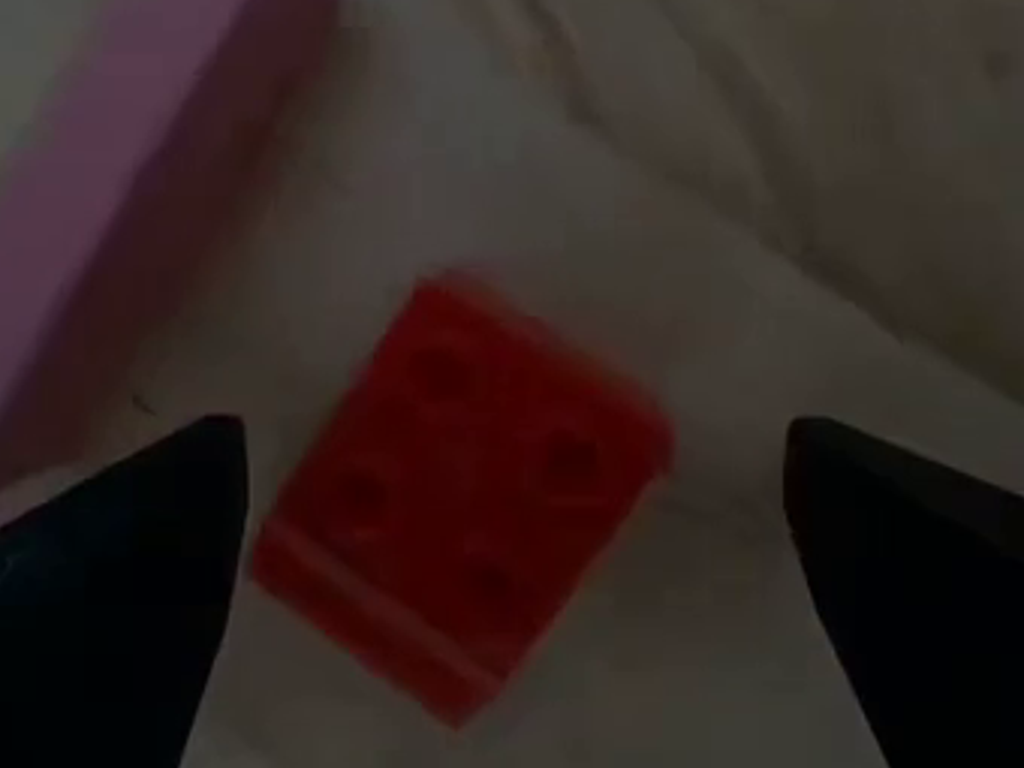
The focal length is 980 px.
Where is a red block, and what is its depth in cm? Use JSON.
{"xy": [468, 492], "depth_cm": 10.9}
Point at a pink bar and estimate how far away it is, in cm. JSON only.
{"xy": [97, 236], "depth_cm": 10.8}
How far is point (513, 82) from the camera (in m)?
0.122
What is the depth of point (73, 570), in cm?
6.9
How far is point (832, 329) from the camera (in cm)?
11.5
